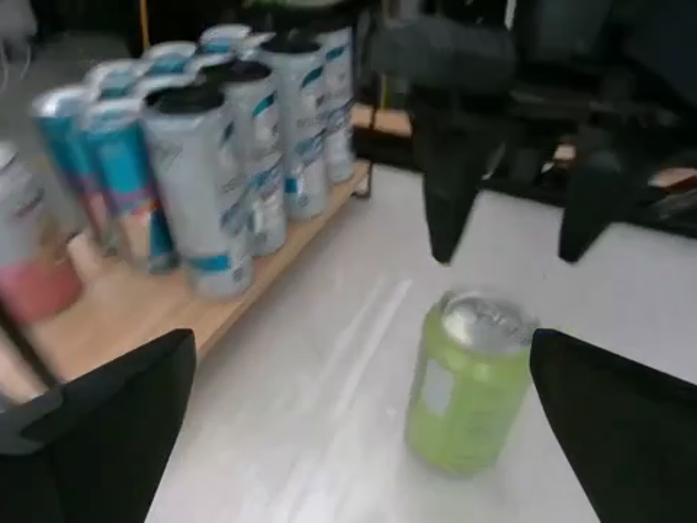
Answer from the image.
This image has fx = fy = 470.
How wide is the green can near 474,358 from the gripper's point of view? -> 5.8 centimetres
How far is the white can near 289,55 away from the green can near 474,358? -> 26.0 centimetres
nearer the camera? the white can near 289,55 or the green can near 474,358 -> The green can
